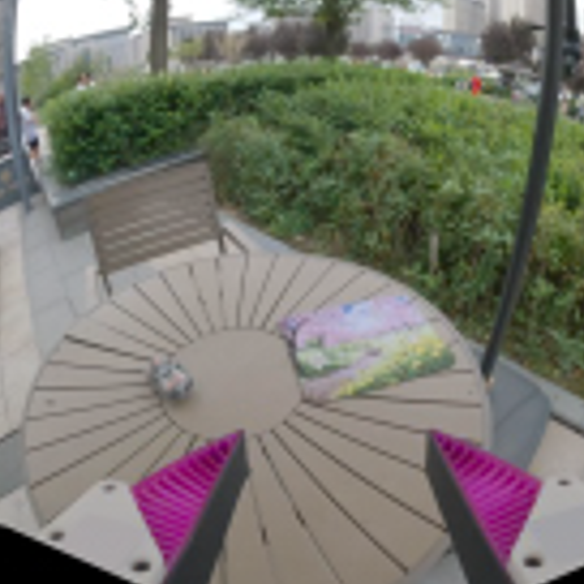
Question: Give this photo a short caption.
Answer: Gripper over a round outdoor table

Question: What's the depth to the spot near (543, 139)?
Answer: It's about 70.8 centimeters away.

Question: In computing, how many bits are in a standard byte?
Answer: Eight bits

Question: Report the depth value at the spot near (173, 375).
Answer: Looks like 58.8 centimeters.

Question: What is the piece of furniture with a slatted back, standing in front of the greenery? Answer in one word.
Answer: Chair

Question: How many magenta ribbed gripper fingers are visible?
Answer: Two

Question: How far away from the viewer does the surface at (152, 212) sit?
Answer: Roughly 128.5 centimeters.

